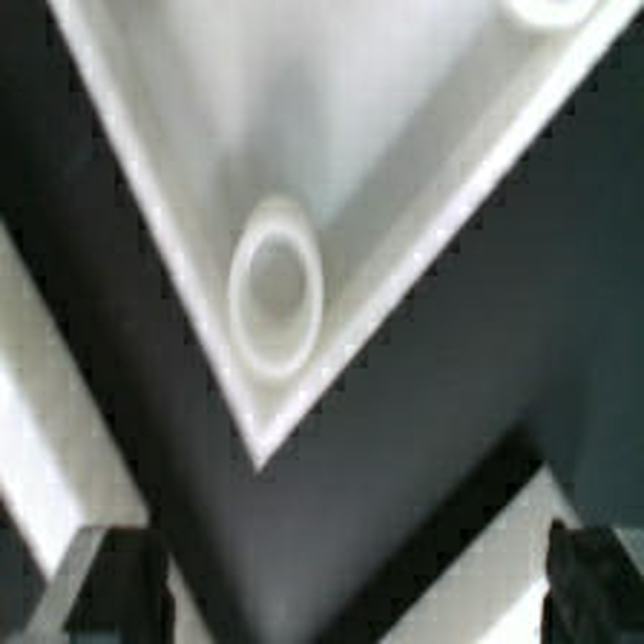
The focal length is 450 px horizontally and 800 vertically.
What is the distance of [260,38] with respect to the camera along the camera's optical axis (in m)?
0.168

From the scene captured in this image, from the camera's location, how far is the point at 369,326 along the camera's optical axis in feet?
0.520

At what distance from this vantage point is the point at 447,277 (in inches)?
7.33

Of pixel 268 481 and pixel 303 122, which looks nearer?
pixel 303 122

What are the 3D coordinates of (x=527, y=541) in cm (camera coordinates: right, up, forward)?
(8.1, -5.1, 18.5)

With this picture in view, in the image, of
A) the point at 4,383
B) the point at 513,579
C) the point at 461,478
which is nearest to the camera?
the point at 4,383

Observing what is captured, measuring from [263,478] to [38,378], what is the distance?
0.287ft

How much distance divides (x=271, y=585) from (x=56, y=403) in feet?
0.320

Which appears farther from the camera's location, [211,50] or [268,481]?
[268,481]

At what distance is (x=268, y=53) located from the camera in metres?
0.169

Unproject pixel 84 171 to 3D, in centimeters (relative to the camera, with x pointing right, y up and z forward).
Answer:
(-9.2, 3.1, 17.3)

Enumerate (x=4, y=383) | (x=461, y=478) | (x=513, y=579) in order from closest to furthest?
(x=4, y=383) → (x=513, y=579) → (x=461, y=478)

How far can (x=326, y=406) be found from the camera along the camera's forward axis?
19.3cm

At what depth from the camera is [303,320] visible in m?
0.170

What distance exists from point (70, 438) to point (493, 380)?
0.549 ft

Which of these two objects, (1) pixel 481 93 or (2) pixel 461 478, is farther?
(2) pixel 461 478

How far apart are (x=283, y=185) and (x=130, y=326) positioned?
0.228 feet

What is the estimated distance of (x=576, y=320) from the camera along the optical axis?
192 millimetres

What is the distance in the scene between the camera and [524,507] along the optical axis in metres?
0.194

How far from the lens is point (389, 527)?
0.667 feet

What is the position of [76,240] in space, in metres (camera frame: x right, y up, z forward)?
(-0.097, 0.017, 0.177)

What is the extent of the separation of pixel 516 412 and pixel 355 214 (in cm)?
8.6

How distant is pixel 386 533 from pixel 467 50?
11.9cm
